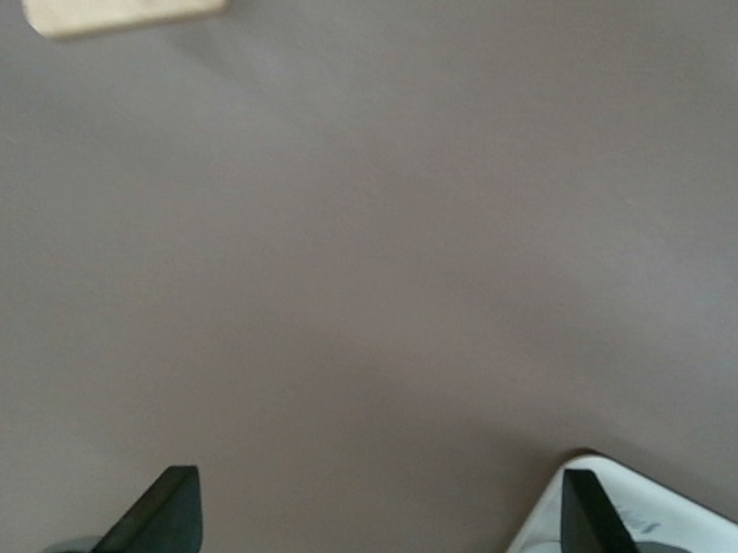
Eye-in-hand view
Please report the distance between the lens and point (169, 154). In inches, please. I'd estimate 21 in.
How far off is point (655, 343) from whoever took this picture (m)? 0.54 m or so.
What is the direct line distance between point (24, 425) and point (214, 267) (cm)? My estimate is 23 cm.
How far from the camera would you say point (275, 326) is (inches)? It's about 22 in away.
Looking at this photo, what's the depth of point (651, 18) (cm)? Approximately 49 cm.
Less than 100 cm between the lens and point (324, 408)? Yep.
